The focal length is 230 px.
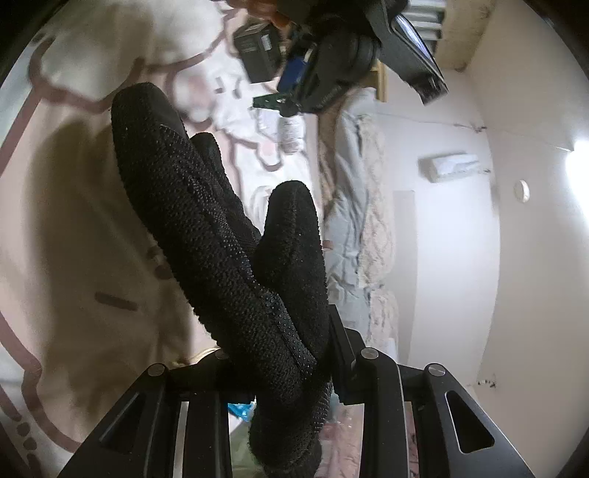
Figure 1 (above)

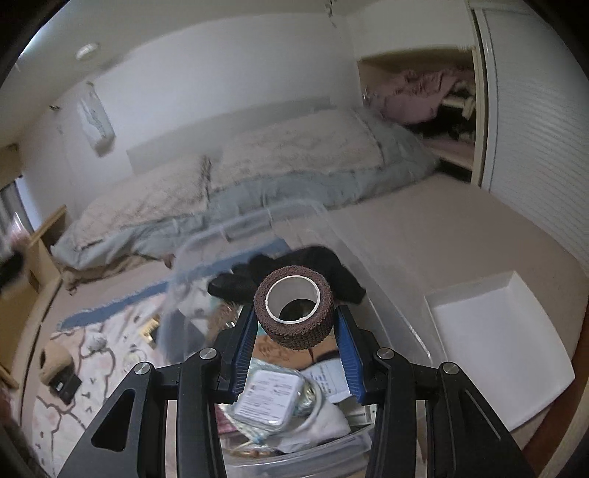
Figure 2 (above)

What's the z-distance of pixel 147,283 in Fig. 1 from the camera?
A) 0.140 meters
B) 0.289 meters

A)

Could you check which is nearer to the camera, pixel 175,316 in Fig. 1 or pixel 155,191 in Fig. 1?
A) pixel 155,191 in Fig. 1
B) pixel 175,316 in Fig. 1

A)

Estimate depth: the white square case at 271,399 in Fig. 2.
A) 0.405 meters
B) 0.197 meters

B)

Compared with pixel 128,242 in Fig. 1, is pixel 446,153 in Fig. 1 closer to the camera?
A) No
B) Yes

A)

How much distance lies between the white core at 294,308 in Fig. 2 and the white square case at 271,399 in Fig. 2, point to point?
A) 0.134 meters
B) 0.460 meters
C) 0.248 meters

A)

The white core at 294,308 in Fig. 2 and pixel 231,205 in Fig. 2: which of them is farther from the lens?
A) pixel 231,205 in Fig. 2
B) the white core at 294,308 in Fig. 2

A)

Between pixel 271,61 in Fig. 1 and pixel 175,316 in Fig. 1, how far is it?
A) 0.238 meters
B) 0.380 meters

B)

